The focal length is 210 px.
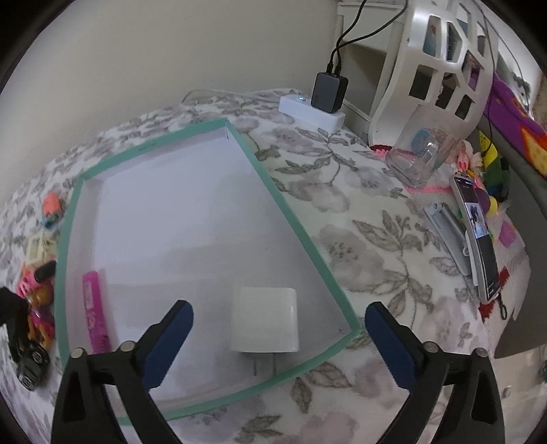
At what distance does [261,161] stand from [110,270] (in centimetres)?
20.8

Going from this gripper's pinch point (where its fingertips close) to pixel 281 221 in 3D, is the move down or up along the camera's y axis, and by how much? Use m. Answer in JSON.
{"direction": "up", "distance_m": 0.055}

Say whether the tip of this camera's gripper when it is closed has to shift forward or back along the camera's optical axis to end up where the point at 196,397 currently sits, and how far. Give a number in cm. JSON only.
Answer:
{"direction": "back", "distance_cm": 2.0}

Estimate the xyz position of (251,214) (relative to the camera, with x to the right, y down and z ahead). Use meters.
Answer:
(-0.025, -0.024, 0.195)

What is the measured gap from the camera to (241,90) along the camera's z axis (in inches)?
15.92

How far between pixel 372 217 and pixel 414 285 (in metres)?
0.09

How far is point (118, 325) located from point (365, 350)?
0.658ft

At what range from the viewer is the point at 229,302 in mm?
151

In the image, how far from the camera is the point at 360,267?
0.18 m

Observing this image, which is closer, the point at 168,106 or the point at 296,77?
the point at 168,106

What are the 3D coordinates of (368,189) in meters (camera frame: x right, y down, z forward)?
(0.110, -0.063, 0.234)

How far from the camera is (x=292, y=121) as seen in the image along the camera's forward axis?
0.31 m

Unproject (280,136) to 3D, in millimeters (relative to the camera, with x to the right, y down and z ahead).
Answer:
(5, -154, 282)

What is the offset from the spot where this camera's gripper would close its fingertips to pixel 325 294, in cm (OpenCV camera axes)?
(3.7, 0.6, 3.0)

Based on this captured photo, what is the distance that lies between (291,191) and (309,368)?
171 mm

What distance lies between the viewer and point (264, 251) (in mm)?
176

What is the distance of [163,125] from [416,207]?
41.9 centimetres

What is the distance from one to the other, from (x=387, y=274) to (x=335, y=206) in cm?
8.7

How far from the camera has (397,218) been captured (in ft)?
0.70

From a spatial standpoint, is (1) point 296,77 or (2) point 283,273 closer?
(2) point 283,273

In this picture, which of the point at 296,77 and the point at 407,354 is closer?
the point at 407,354

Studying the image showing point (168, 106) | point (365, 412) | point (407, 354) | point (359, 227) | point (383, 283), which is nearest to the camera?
point (407, 354)

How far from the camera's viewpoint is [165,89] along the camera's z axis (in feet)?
1.08

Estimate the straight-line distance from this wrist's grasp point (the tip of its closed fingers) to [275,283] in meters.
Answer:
0.03

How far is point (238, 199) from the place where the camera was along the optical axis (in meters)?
0.20

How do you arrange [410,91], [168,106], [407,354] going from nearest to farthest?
[407,354], [410,91], [168,106]

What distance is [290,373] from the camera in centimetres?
11.0
